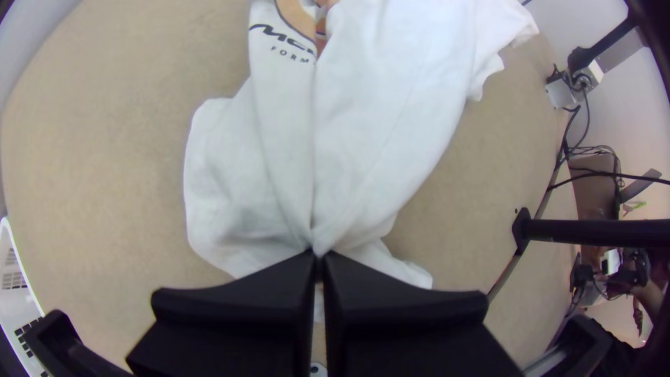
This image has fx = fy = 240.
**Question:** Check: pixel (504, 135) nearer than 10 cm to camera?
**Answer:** no

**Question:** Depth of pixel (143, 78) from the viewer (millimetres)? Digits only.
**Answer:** 172

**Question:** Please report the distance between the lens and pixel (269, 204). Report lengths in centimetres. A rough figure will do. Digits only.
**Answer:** 12

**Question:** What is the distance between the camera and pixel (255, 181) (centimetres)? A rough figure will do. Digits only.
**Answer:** 12

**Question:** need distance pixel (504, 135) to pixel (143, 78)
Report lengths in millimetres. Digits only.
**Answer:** 424

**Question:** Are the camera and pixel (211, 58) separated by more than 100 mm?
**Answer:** yes

